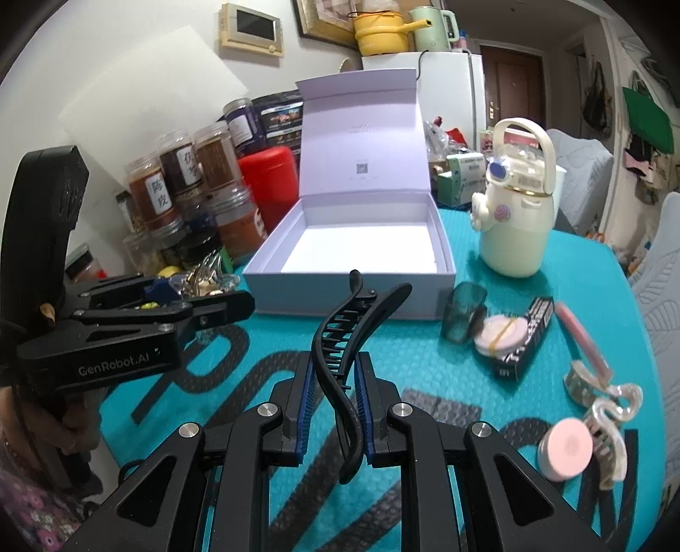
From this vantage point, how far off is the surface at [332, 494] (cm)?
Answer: 14.2
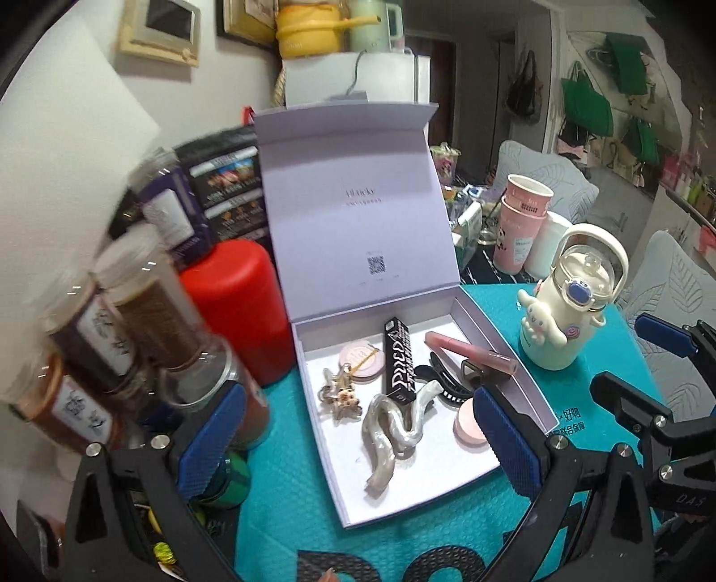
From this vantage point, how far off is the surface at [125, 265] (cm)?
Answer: 12.9
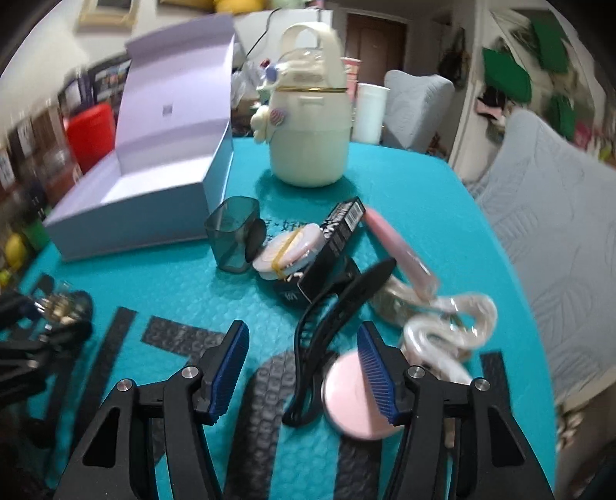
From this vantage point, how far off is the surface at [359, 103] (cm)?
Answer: 34.8
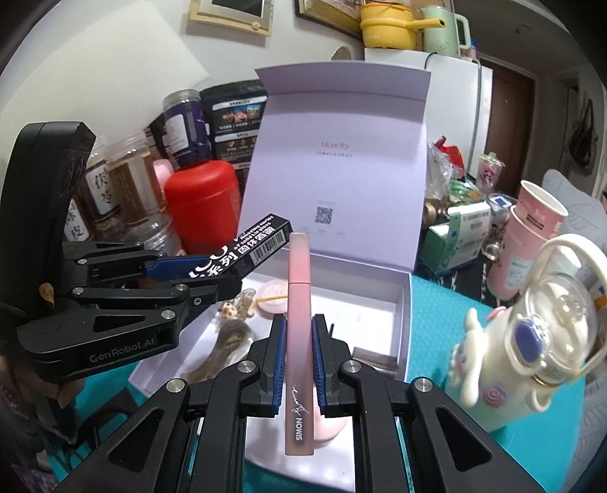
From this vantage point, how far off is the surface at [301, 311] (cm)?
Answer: 12.0
